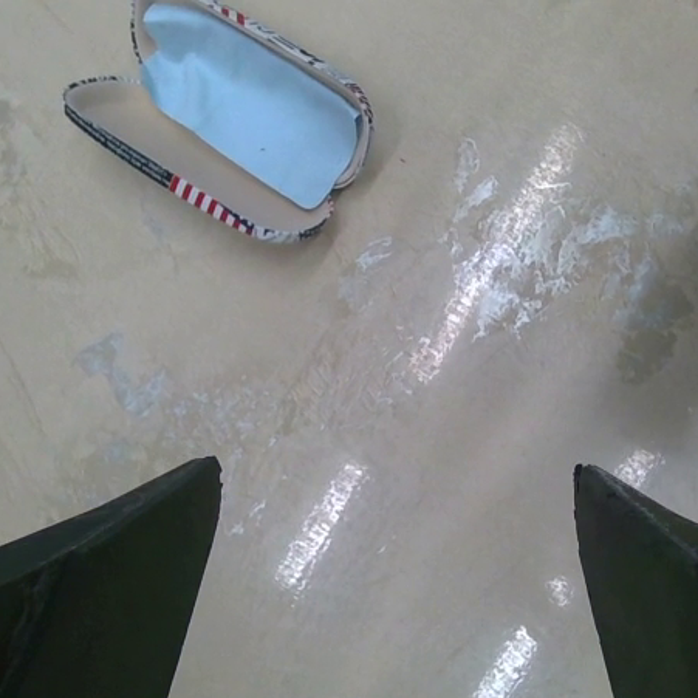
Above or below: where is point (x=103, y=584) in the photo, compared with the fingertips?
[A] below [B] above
A
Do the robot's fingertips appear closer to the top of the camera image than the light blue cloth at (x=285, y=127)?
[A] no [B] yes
A
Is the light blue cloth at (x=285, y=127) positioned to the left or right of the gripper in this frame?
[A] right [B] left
B
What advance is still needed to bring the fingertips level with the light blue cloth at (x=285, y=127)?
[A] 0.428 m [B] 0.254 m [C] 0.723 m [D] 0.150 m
B
